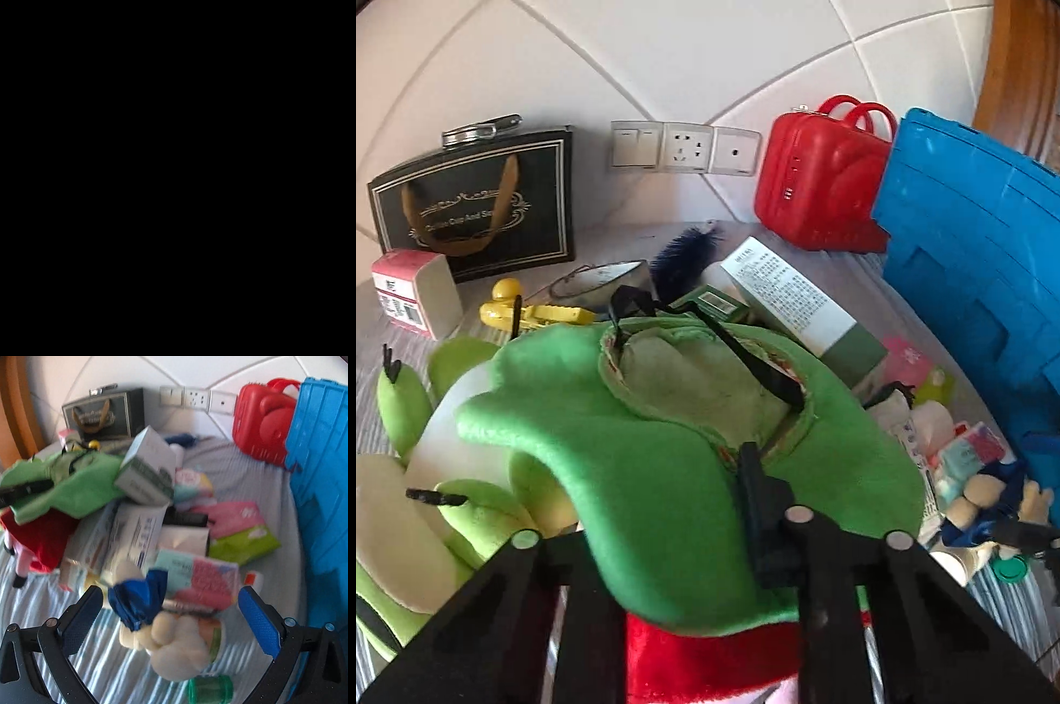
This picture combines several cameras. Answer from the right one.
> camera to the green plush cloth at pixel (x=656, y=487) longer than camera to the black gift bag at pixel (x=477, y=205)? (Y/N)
N
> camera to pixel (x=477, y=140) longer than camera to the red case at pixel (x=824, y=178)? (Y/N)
N
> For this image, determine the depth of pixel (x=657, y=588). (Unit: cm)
6.5
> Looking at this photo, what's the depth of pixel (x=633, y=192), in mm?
477
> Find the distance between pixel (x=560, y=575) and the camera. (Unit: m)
0.064
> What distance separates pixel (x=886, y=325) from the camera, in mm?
407
